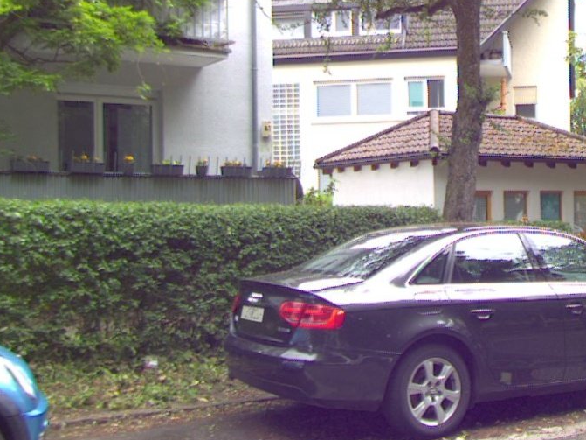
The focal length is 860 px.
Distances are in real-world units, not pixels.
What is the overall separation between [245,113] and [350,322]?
10942 millimetres

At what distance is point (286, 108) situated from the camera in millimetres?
30714

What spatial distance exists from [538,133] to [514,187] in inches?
66.9

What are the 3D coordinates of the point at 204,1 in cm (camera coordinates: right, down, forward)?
(-143, -350, 1461)

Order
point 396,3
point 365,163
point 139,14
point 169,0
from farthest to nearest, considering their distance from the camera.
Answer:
point 365,163 > point 169,0 > point 139,14 > point 396,3

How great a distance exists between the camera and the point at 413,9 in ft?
35.4

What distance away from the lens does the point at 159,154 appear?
43.8 feet

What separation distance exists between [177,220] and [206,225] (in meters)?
0.28

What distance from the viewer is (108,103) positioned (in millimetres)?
18350

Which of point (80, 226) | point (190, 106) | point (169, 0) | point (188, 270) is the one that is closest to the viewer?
point (80, 226)

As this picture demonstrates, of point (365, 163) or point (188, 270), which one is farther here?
point (365, 163)

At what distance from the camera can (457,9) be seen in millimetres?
10076

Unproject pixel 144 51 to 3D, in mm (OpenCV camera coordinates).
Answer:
(-2437, -2733, 14904)

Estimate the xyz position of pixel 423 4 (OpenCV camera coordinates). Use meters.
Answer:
(1.78, -2.80, 11.49)

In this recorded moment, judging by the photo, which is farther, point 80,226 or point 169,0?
point 169,0

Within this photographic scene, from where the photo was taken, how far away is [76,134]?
17959mm

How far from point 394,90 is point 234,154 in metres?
14.1

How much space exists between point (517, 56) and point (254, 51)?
17.4 meters

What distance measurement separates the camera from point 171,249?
7718mm

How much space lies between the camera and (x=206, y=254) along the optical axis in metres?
7.93

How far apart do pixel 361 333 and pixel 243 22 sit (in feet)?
37.5

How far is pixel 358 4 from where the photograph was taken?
42.8 ft

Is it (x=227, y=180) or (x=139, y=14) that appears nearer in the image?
(x=139, y=14)
